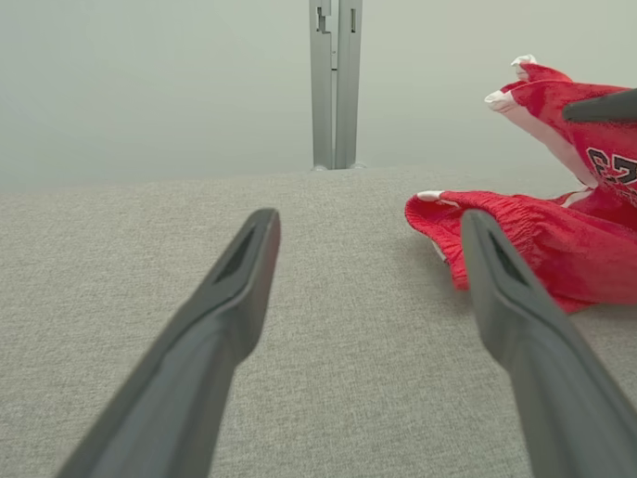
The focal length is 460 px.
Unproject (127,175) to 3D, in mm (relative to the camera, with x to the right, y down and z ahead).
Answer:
(-320, -108, 774)

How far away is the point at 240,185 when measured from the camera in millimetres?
456

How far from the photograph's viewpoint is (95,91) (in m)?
0.693

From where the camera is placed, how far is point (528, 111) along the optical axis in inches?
11.65

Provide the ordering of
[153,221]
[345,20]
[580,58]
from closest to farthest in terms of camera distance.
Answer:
[153,221], [345,20], [580,58]

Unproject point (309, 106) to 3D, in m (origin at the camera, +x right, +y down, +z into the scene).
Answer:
(-0.015, -0.224, 0.743)

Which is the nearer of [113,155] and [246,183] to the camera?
[246,183]

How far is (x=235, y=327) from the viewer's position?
7.9cm

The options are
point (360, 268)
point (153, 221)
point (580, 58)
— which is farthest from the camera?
point (580, 58)

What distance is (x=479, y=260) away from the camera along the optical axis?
9.2 centimetres

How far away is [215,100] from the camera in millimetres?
721

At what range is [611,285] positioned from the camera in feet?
0.874

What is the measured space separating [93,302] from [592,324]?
1.054 ft

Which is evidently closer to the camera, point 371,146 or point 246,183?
point 246,183

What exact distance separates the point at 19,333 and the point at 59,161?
1.818ft

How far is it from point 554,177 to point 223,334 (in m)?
0.475

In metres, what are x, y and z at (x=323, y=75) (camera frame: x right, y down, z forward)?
(0.008, -0.267, 0.715)

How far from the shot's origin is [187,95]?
2.333 feet

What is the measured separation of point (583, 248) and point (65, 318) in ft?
1.060

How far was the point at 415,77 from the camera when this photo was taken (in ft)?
2.400

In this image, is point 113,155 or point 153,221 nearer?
point 153,221

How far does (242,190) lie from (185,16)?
36.6 cm

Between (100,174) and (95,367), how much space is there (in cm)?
58.6
